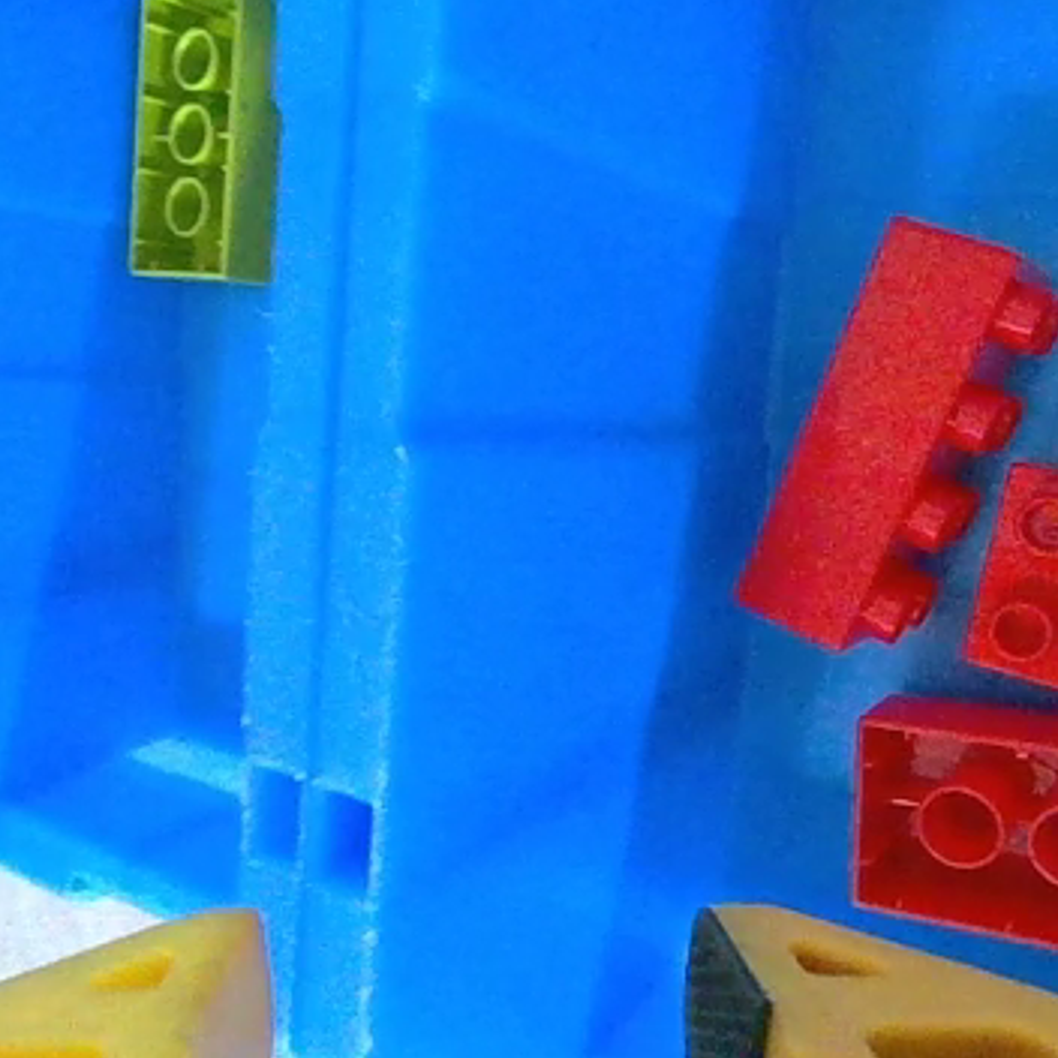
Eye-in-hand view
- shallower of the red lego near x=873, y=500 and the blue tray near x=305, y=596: blue tray
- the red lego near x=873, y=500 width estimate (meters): 0.025
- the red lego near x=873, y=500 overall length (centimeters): 6.3
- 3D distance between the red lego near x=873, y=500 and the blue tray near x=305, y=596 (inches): 3.6
